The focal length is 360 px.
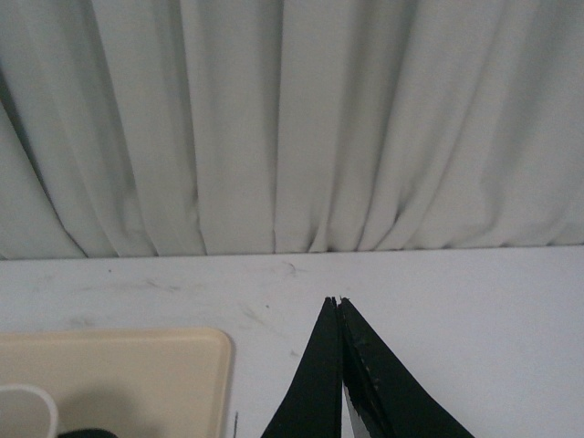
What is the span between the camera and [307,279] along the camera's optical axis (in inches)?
19.77

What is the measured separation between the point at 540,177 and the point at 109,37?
526 millimetres

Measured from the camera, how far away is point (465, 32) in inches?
13.74

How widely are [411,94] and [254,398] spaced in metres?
0.351

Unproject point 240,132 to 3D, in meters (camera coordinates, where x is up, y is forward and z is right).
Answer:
(0.103, 0.415, -0.059)

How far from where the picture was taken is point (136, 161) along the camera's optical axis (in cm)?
42.3

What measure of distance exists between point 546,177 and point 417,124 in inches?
8.09

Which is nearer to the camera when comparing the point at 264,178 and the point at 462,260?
the point at 264,178

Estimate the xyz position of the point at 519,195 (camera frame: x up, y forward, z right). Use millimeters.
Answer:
(38, 490, 309)

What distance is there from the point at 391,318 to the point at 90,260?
1.421 feet

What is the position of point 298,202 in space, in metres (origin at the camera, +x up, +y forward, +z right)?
(0.028, 0.478, 0.008)

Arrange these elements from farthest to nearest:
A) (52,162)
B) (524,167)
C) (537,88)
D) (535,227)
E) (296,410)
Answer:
(535,227) → (524,167) → (52,162) → (537,88) → (296,410)

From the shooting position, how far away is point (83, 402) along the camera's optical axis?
34.5 cm

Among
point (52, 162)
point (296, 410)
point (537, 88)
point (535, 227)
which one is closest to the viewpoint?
point (296, 410)

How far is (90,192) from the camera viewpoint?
0.440 m

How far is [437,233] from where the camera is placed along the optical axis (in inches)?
21.08

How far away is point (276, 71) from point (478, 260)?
398mm

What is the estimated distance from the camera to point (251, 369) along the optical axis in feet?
1.256

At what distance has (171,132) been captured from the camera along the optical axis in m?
0.406

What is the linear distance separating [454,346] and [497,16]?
1.127 feet

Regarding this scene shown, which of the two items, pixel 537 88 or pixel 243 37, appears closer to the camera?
pixel 243 37

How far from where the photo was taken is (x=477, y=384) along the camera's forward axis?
0.370 metres

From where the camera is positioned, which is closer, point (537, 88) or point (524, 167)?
point (537, 88)
